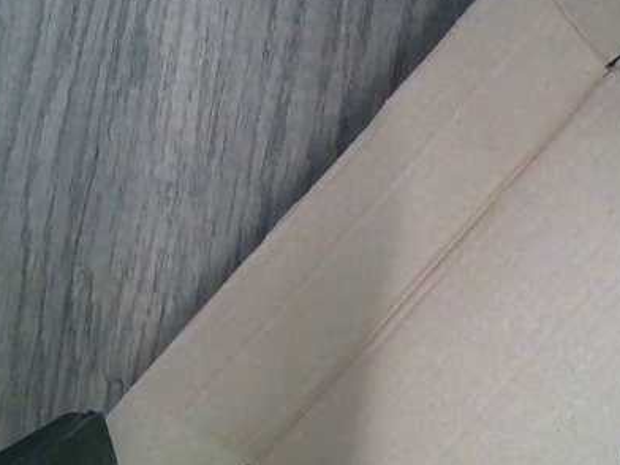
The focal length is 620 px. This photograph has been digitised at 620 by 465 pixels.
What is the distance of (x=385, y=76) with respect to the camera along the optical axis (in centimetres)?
21.0

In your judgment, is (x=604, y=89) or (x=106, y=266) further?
(x=106, y=266)

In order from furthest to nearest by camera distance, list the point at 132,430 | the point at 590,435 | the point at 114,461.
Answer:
the point at 132,430
the point at 590,435
the point at 114,461

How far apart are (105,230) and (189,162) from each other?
38 millimetres

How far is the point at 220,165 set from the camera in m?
0.219

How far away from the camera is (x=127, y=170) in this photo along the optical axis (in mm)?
225

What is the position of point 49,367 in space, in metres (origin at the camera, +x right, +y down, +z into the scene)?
(-0.091, 0.048, 0.227)

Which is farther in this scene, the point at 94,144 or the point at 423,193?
the point at 94,144

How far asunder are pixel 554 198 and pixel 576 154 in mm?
16

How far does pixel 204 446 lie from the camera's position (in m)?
0.214

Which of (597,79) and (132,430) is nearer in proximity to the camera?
(597,79)

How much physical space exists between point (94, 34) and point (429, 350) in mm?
164

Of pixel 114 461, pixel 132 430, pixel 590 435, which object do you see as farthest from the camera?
pixel 132 430

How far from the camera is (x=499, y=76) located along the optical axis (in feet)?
0.627

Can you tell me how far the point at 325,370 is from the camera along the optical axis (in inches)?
8.20

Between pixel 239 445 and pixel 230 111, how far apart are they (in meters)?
0.114

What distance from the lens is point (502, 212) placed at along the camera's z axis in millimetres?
200

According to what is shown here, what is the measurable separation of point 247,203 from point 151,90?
0.054 m

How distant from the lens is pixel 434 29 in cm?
20.7

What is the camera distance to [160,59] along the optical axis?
225 millimetres

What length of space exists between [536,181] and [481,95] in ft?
0.111

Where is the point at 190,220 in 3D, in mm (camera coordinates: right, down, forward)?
(-41, -4, 220)

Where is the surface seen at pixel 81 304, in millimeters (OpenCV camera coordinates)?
(-80, 25, 226)
